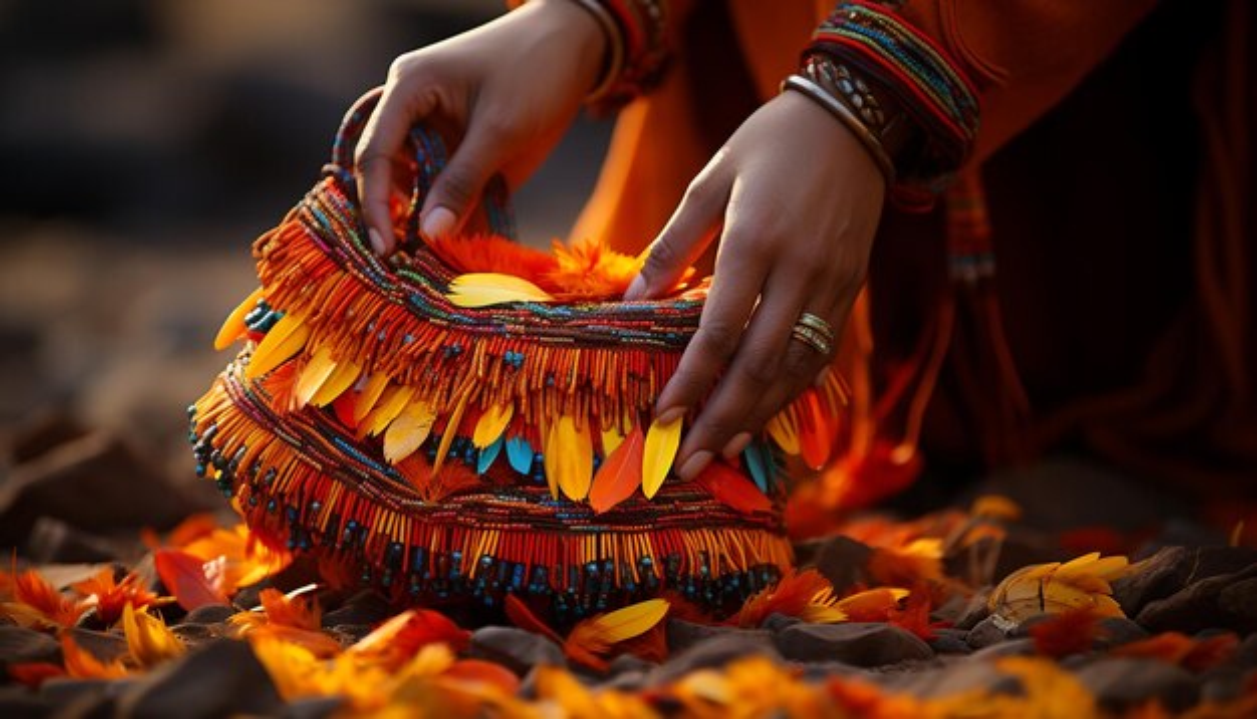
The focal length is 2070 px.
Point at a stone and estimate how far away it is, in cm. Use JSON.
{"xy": [852, 643], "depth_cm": 79.5}
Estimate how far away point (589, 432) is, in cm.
82.1
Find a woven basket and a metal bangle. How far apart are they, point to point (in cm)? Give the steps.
Woven basket: at (474, 424), depth ≈ 81.9 cm
Metal bangle: at (844, 119), depth ≈ 87.3 cm
Difference in the image plane ≈ 19.8 cm
Depth difference = 87.3 − 81.9 = 5.4 cm
Straight-line distance = √(difference in the image plane² + depth difference²) = √(19.8² + 5.4²) = 20.5 cm
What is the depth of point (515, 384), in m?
0.818
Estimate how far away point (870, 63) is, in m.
0.886
